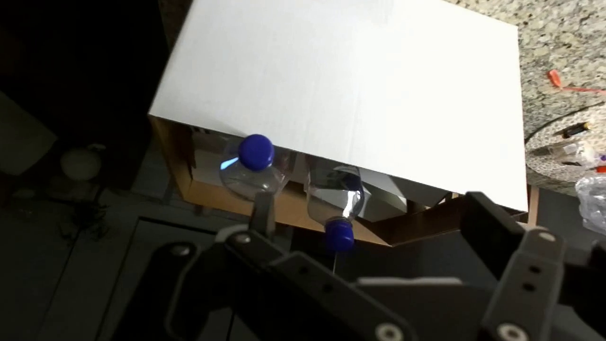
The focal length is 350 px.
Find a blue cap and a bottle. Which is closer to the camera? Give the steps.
Blue cap: at (255, 149), depth ~ 28.5 cm
Bottle: at (335, 190), depth ~ 39.8 cm
Compare the depths: 28.5 < 39.8
Closer to the camera: blue cap
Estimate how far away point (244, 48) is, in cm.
34.1
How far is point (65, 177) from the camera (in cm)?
306.5
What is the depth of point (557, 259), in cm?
10.4
